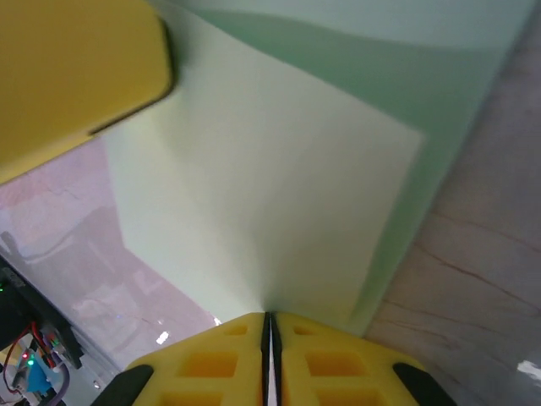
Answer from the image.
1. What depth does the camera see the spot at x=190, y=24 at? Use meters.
0.065 meters
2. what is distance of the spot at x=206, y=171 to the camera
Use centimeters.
8.2 centimeters
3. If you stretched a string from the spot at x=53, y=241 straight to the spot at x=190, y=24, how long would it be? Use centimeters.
18.8 centimeters
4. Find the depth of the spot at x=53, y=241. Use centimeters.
20.2 centimeters
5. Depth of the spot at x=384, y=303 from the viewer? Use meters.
0.067 meters
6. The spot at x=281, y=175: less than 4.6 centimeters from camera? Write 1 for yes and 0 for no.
0
